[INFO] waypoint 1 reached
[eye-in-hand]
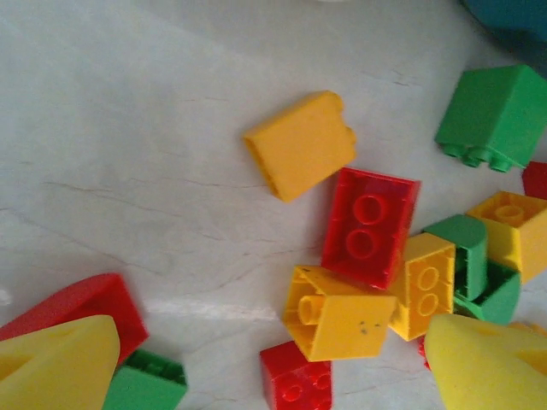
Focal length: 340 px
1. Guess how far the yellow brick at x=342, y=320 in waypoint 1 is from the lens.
Around 14.3 cm.
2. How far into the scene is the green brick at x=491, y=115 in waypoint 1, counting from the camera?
Roughly 15.2 cm.
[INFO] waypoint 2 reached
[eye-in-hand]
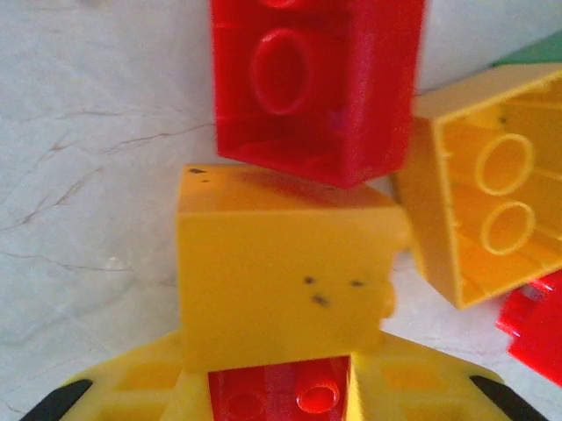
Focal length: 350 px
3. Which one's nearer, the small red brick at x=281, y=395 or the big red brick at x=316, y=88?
That's the big red brick.
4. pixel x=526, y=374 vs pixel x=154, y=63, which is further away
My answer is pixel x=526, y=374.
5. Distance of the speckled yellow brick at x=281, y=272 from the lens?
It's 5.8 cm away.
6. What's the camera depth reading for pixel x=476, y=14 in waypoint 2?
Roughly 8.0 cm.
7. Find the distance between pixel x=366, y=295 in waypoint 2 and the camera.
It's roughly 6.4 cm from the lens.
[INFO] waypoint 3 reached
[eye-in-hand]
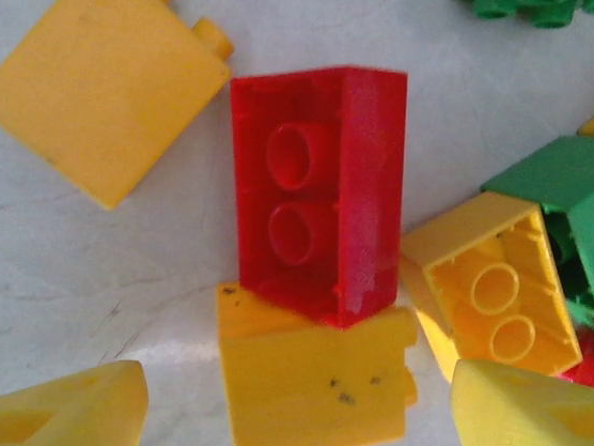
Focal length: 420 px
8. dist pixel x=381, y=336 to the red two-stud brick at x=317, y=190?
roughly 3.3 cm
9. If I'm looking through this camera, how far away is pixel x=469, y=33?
I'd say 10.7 cm.
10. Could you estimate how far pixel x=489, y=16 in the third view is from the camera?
The camera is 10.2 cm from pixel x=489, y=16 in the third view.
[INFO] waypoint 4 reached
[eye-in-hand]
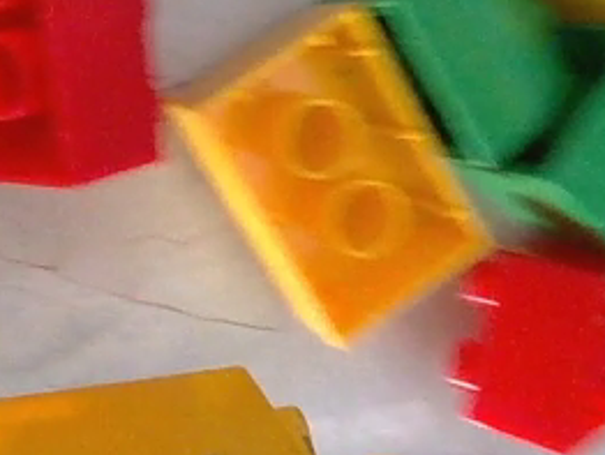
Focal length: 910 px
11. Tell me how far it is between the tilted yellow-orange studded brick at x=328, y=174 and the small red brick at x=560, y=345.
Best guess: 4.9 cm.
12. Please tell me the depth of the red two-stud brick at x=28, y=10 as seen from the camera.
12.5 cm or so.
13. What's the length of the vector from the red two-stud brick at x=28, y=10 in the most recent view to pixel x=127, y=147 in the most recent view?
About 2.4 cm apart.
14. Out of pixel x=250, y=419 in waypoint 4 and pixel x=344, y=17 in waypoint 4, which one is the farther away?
Pixel x=344, y=17 in waypoint 4 is the farther one.
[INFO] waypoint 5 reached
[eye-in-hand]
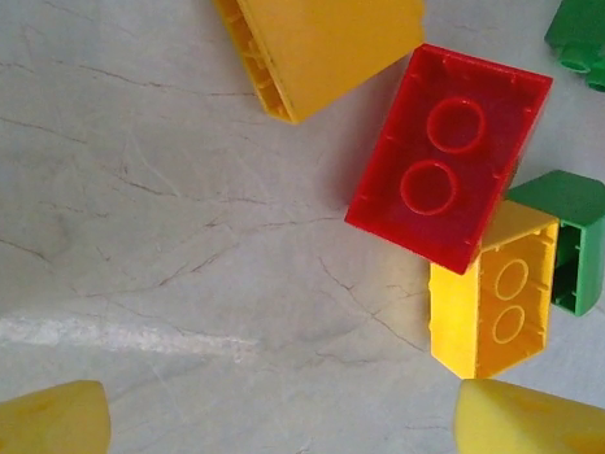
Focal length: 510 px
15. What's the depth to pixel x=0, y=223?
Depth: 10.2 cm.
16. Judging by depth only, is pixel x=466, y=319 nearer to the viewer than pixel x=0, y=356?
No.
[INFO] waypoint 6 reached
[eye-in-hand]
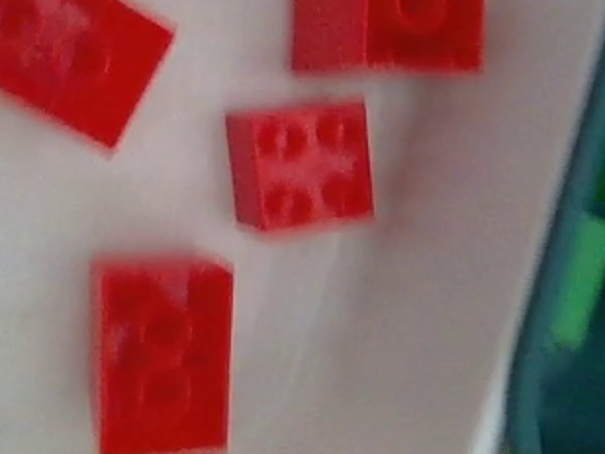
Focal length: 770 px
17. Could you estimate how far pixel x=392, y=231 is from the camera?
Approximately 21.5 cm.
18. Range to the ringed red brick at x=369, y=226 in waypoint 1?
Estimated at 14.7 cm.
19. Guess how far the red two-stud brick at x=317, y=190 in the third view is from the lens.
I'd say 8.2 cm.
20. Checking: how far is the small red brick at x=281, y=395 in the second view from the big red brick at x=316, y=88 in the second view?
~6.3 cm
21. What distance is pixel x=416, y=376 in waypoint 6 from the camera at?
The camera is 19.3 cm from pixel x=416, y=376 in waypoint 6.
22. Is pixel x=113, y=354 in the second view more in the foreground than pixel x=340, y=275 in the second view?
No.
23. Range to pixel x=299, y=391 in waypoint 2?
Estimated at 7.1 cm.
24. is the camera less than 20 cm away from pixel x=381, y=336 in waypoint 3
Yes.
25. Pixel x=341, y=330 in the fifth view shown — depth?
Close to 15.7 cm.
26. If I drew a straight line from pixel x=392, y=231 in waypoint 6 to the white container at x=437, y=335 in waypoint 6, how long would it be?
Around 3.6 cm.
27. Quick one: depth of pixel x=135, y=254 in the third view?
The camera is 10.4 cm from pixel x=135, y=254 in the third view.
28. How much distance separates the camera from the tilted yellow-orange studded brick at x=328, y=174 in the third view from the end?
Close to 14.9 cm.
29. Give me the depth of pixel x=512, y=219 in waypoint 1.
Approximately 18.3 cm.
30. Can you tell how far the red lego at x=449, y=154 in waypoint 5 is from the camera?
That's 12.3 cm.
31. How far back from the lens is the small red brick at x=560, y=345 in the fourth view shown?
Its depth is about 16.2 cm.
